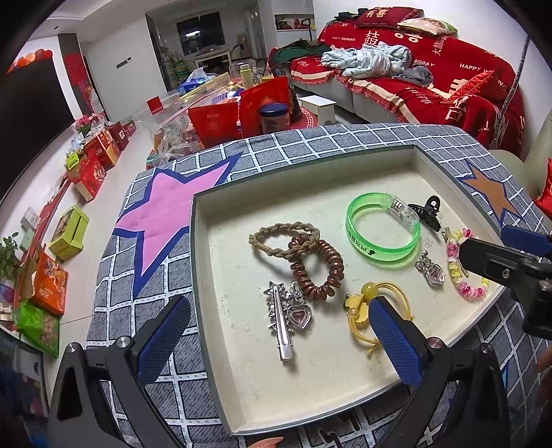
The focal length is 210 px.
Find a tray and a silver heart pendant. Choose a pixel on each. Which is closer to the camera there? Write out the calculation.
Tray: at (261, 394), depth: about 11.9 cm
Silver heart pendant: at (297, 315), depth: about 14.9 cm
Depths: 11.9 < 14.9
Closer to the camera: tray
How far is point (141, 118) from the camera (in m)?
0.558
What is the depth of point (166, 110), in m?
0.591
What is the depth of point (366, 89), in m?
1.011
